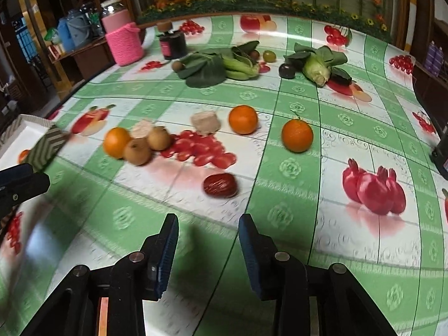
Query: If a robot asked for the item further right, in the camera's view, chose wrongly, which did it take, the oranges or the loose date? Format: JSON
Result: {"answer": "the loose date"}
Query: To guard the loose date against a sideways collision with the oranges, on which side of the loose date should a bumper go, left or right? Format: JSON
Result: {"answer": "right"}
